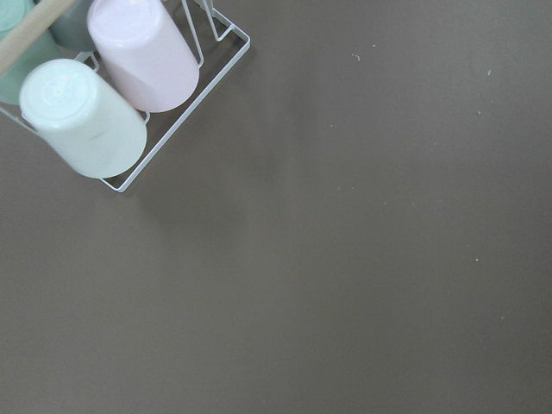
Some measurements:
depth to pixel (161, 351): 411 mm
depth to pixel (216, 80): 450 mm
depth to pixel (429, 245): 452 mm
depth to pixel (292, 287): 431 mm
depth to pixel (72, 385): 399 mm
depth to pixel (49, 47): 326 mm
